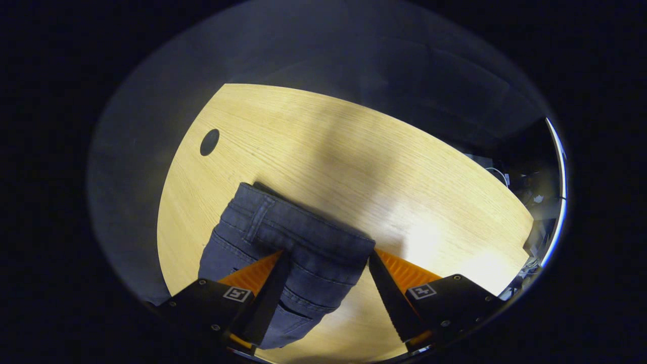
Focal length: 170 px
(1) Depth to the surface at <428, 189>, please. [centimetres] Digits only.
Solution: 13.7
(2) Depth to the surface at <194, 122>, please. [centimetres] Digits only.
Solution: 26.8
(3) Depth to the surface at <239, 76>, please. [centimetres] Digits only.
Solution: 27.6
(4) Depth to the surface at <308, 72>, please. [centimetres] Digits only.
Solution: 36.8
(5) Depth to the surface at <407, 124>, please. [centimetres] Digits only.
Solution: 15.4
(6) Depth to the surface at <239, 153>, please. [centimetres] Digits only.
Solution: 20.0
